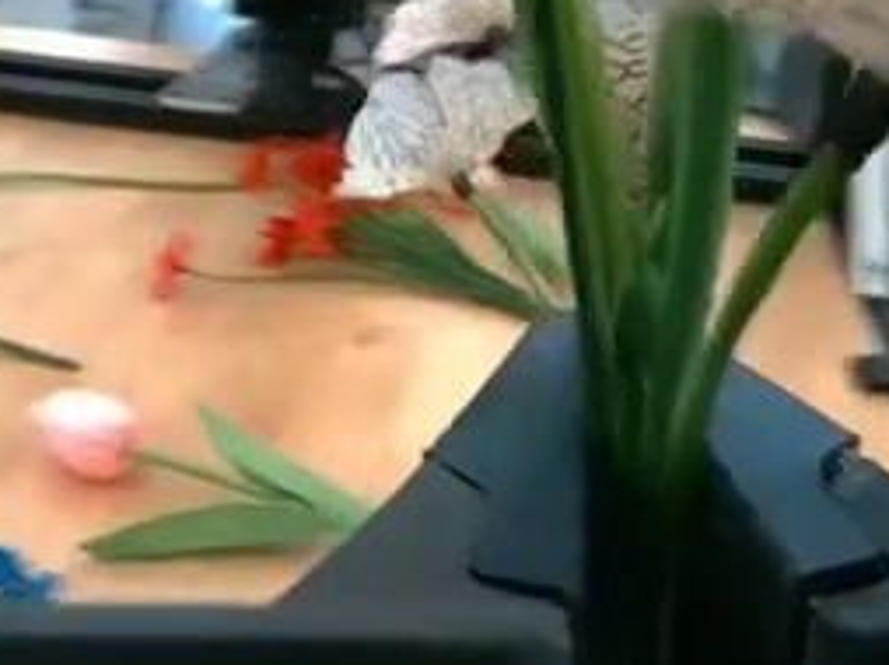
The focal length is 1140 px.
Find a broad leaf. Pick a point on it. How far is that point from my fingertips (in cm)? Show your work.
Where the fingertips would meet: pixel (593, 379), depth: about 11.0 cm
Broad leaf: pixel (250, 523), depth: about 41.7 cm
Ahead = object depth - fingertip depth = 41.7 - 11.0 = 30.7 cm
Right of the fingertips: about -9.8 cm
Down from the fingertips: about 10.7 cm
Total distance = sqrt(ahead^2 + right^2 + down^2) = sqrt(30.7^2 + (-9.8)^2 + 10.7^2) = 34.0 cm
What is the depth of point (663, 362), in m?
0.09
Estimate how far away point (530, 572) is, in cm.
6.1
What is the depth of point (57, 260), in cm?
60.9
